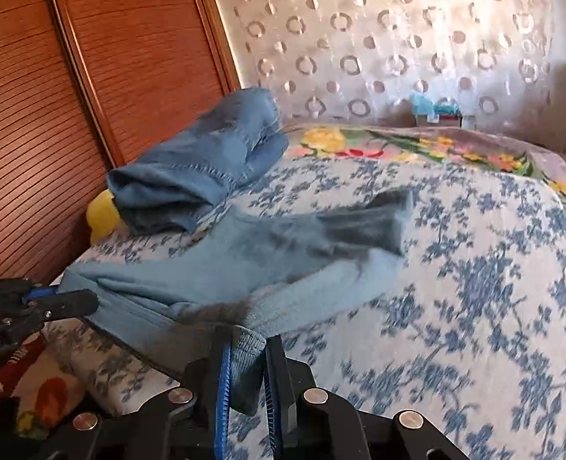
(1) For the log: distance between pixel [52, 244] and the flowered bed at pixel [501, 317]? Answer in a sentence.
Solution: I'd say 1.016 m.
(2) In this picture, how far from the camera is pixel [328, 427]? Tell me briefly.
Solution: Estimated at 0.062 m.
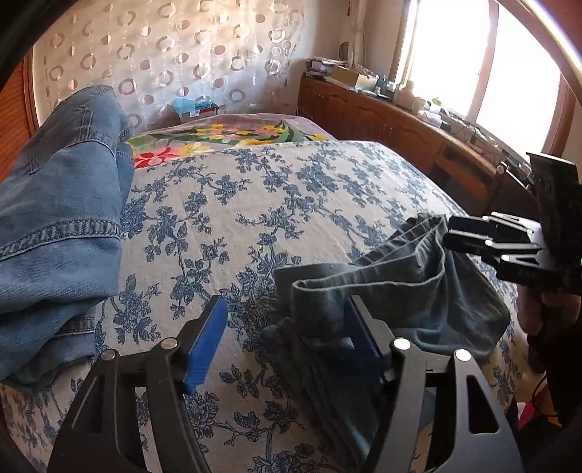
(3) For the log: distance between pixel [258, 71] and pixel [234, 93]? Answer in a sentence.
Solution: I'd say 0.296 m.
(4) In this picture, how far from the camera is pixel [370, 134]? Tell me briefly.
Solution: Estimated at 1.427 m.
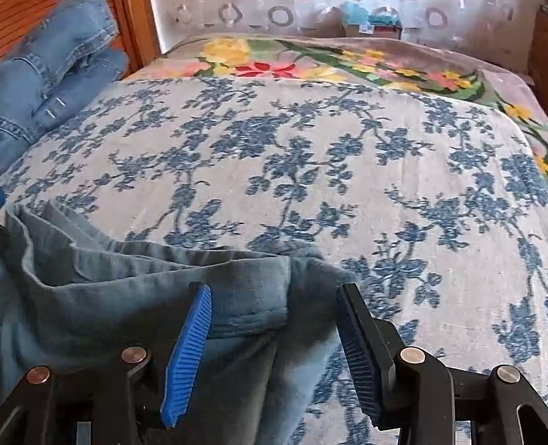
(5) For the log: distance between the floral blanket at pixel [330, 65] and pixel [133, 277]? Answer in a sentence.
Solution: I'd say 1.084 m.
(6) In this picture, how far from the camera is pixel [307, 163]? Tell me briefly.
Solution: Estimated at 0.245 m.
